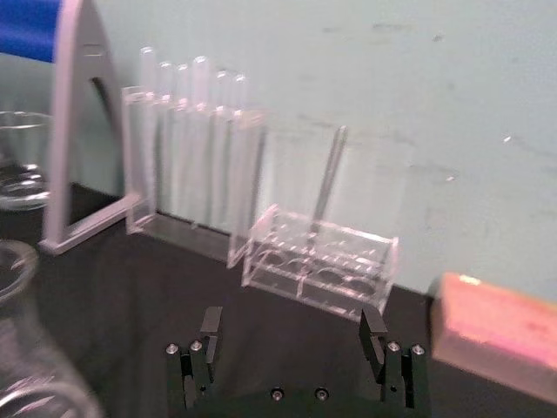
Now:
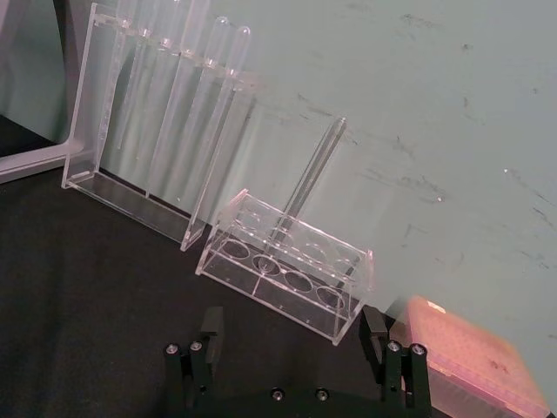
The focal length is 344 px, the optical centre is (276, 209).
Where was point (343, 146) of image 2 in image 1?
[349, 150]
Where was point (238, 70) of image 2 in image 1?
[243, 110]
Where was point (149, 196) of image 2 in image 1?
[198, 225]
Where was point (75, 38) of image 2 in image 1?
[117, 115]
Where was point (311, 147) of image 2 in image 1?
[322, 157]
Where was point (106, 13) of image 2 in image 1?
[135, 91]
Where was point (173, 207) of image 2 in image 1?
[219, 231]
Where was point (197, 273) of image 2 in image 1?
[244, 284]
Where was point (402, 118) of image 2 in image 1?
[396, 114]
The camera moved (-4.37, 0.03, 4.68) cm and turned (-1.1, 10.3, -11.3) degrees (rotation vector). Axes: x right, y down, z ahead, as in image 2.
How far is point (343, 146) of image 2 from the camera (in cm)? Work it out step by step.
In image 1: (349, 150)
Lens distortion: small
Corrected for the turn = (349, 150) rotated by (1.1, -10.3, 11.3) degrees = (297, 154)
Disparity in x = 297 − 343 = -46 px
Pixels from centre = 297 − 276 = 21 px
Depth = (focal length × move right − pixels from centre × move ahead) ÷ disparity = (344 × (-4.37) − 21 × 4.68) ÷ (-46) = (-1503.28 − 98.28) ÷ (-46) = -1601.56 ÷ (-46) = 34.8 cm
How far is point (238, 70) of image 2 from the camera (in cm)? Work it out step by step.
In image 1: (243, 110)
Lens distortion: small
Corrected for the turn = (243, 110) rotated by (1.1, -10.3, 11.3) degrees = (201, 89)
Disparity in x = 201 − 238 = -37 px
Pixels from centre = 201 − 276 = -75 px
Depth = (focal length × move right − pixels from centre × move ahead) ÷ disparity = (344 × (-4.37) − (-75) × 4.68) ÷ (-37) = (-1503.28 − (-351)) ÷ (-37) = -1152.28 ÷ (-37) = 31.1 cm
